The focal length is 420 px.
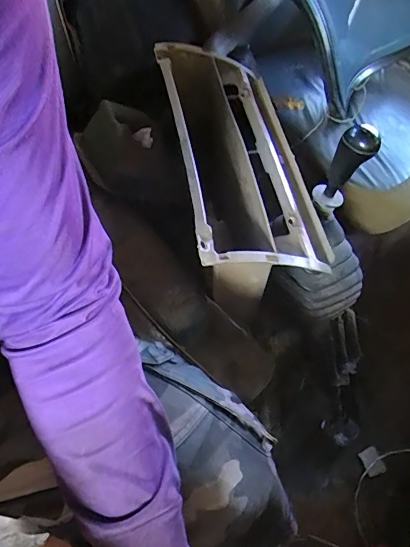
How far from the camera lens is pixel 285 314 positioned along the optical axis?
0.67 metres

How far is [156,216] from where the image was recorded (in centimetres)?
62.7

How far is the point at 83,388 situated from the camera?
31.7 cm

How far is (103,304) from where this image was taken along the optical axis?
0.33 m

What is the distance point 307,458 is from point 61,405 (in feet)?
2.00

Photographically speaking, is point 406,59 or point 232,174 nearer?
point 232,174

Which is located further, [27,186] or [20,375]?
[20,375]

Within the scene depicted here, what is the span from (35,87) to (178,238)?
417 millimetres

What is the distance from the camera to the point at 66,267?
297 mm

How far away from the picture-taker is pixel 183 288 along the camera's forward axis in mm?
586

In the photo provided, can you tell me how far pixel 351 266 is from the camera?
646mm

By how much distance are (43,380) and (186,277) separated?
309 millimetres

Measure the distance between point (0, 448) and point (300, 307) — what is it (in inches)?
17.46

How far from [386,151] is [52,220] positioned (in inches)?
25.20

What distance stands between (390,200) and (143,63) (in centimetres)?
45.3

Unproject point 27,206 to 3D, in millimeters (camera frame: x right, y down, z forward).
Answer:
(-105, -40, 251)

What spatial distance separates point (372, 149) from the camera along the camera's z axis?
0.51 metres

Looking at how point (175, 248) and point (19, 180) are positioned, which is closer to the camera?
point (19, 180)

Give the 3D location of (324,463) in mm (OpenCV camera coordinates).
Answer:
(222, 353, 774)

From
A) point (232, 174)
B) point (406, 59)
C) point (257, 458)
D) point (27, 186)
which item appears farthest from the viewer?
point (406, 59)

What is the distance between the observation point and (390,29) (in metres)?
1.04

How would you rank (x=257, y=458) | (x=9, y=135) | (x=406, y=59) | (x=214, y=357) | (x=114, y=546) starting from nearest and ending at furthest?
(x=9, y=135) → (x=114, y=546) → (x=257, y=458) → (x=214, y=357) → (x=406, y=59)

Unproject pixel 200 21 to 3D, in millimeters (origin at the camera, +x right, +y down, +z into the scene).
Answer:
(-7, -438, 740)
